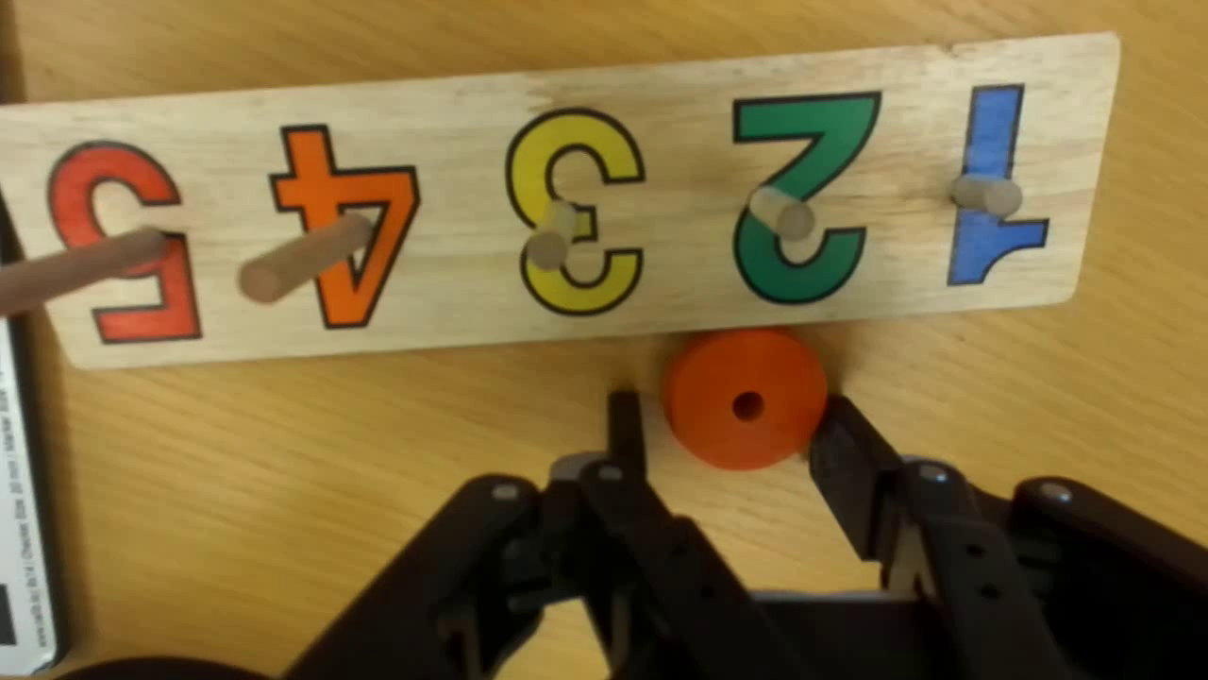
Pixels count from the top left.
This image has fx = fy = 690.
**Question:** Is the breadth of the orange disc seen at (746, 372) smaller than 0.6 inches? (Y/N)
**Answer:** N.

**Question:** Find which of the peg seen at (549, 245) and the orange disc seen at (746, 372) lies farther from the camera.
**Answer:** The orange disc.

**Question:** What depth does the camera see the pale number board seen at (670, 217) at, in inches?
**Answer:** 5.4 inches.

